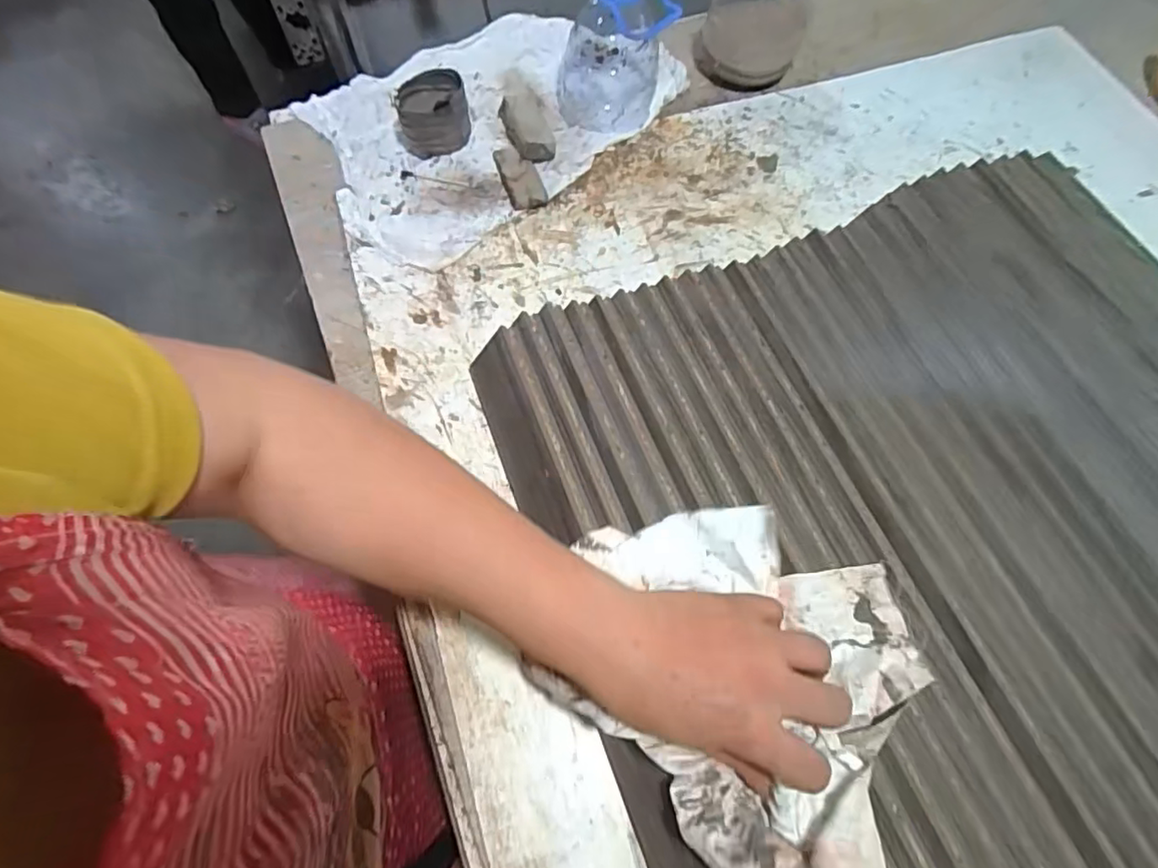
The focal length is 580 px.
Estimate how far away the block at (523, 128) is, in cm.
55.5
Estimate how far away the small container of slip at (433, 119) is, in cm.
54.4
